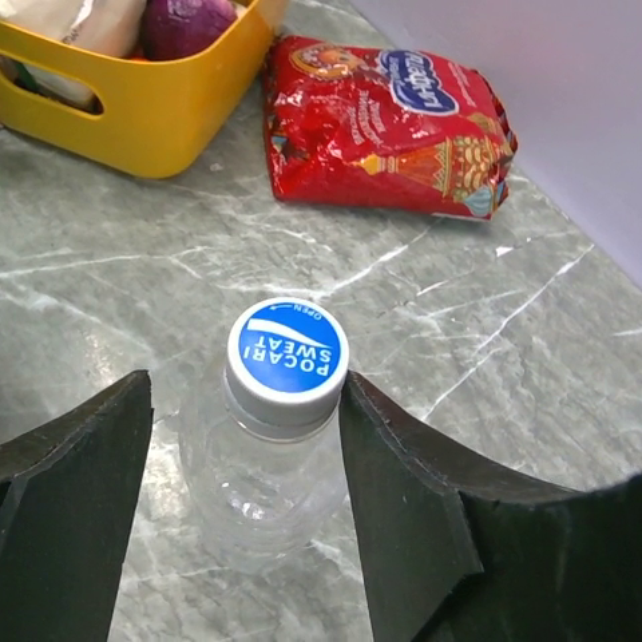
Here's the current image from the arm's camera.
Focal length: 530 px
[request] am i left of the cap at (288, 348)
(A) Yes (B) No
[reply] A
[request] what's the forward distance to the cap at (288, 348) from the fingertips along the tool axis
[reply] 0.6 inches
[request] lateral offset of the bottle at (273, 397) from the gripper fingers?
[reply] right by 0.3 inches
